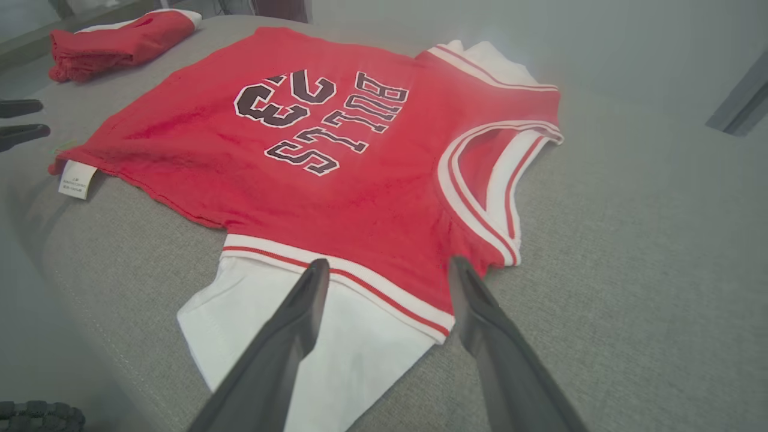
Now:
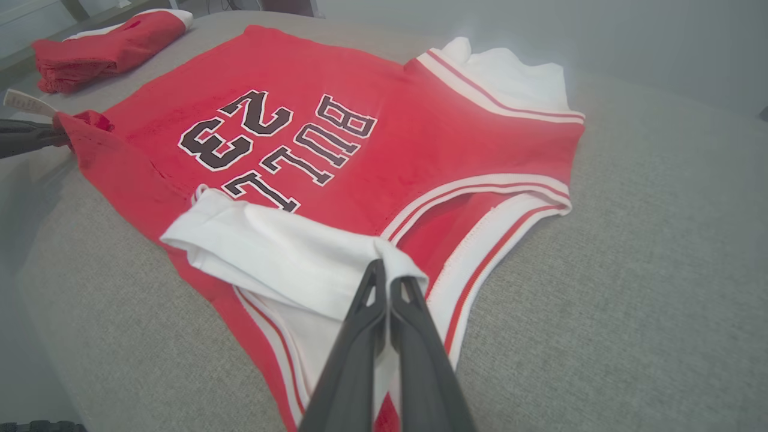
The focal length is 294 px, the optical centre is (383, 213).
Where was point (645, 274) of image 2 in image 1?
[603, 224]
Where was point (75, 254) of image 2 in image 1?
[115, 219]
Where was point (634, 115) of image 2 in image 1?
[595, 111]
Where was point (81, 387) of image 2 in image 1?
[135, 325]
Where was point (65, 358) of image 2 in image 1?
[115, 304]
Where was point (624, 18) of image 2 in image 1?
[589, 34]
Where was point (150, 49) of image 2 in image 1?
[163, 44]
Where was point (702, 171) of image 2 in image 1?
[648, 154]
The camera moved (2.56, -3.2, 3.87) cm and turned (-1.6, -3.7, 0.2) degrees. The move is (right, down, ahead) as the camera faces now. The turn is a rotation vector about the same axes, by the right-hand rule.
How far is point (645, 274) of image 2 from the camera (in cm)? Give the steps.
In image 1: (603, 224)
Lens distortion: too large to triangulate
Depth ~ 15.7 cm
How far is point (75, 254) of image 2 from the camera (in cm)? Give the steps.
In image 1: (115, 219)
Lens distortion: too large to triangulate
Depth ~ 20.9 cm
